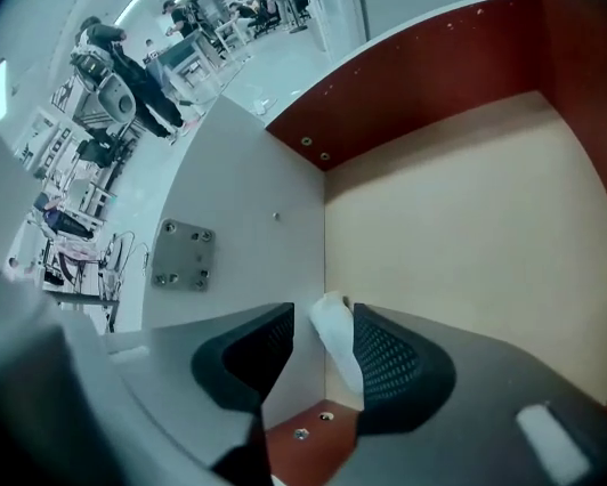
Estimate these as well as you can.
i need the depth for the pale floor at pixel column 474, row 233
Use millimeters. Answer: 92 mm
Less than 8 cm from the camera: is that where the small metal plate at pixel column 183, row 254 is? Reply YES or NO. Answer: NO
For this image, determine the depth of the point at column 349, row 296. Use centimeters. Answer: 16.4 cm
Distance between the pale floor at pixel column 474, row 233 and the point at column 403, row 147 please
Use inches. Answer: 4.3 in
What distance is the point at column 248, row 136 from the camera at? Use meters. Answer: 0.142 m
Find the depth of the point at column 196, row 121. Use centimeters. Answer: 145.0 cm
